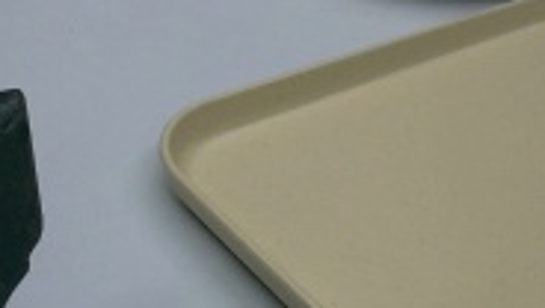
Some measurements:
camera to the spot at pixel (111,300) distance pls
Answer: 0.168 meters
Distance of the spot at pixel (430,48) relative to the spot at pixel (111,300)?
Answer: 0.191 meters
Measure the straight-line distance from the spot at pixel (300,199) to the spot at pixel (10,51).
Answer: 0.157 meters
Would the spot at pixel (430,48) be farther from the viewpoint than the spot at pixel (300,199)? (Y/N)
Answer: Y
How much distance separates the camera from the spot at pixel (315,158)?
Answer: 0.224 meters
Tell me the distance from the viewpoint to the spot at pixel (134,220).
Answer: 0.195 meters
